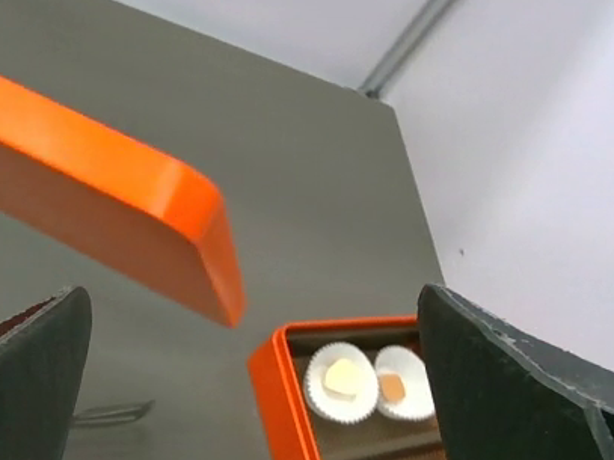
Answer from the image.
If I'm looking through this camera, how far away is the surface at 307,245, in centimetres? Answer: 63.4
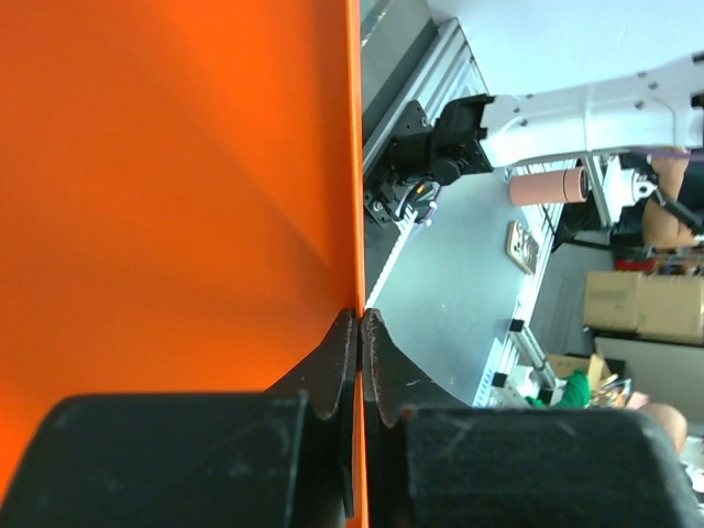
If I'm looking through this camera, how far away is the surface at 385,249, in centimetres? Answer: 58.3
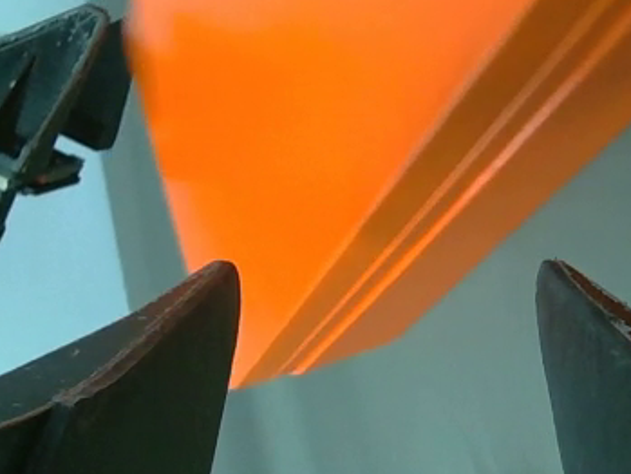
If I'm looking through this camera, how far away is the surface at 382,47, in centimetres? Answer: 16.8
